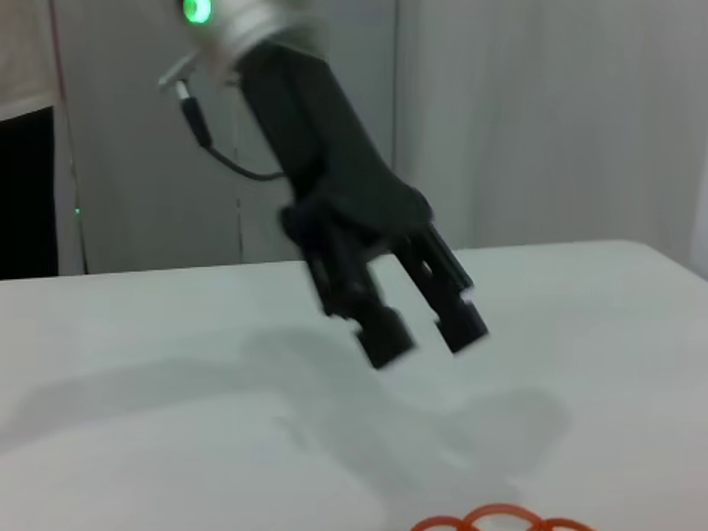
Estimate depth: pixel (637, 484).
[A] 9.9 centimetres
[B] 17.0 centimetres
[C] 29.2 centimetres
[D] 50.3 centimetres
[D]
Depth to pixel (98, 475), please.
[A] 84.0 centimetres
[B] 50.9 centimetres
[B]
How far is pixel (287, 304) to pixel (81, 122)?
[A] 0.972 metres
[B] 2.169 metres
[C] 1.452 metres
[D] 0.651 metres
[A]
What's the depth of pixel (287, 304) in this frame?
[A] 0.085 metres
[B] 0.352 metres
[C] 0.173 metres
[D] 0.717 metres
[D]
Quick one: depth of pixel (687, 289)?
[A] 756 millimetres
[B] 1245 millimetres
[A]
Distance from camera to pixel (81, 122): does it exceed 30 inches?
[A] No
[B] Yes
[B]
